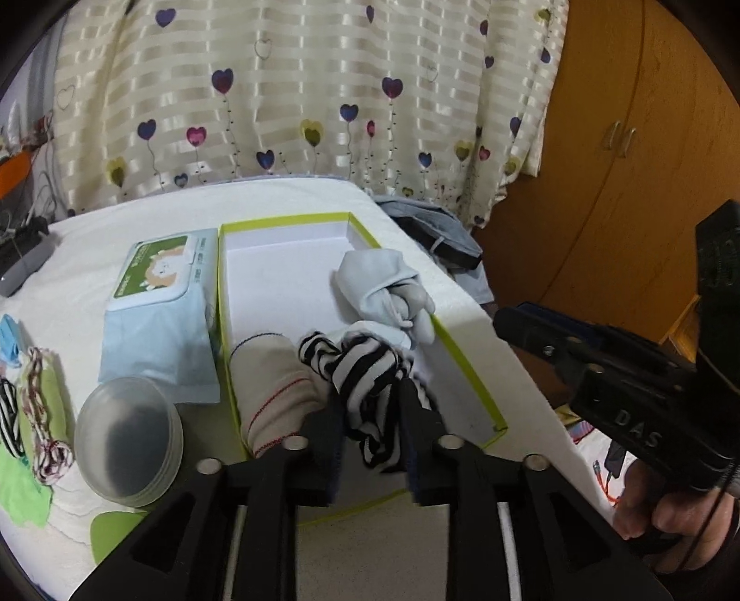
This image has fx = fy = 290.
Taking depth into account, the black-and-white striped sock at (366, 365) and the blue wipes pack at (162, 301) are 12.9 centimetres apart.
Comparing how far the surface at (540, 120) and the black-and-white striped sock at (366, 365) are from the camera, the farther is the surface at (540, 120).
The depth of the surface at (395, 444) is 10.7 centimetres.
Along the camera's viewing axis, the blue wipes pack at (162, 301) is 13.8 centimetres out.
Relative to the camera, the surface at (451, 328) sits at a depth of 26.2 centimetres.
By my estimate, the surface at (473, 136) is 73.1 centimetres from the camera.
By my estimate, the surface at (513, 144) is 68.1 centimetres from the camera.
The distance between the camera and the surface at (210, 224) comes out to 32.1 centimetres.
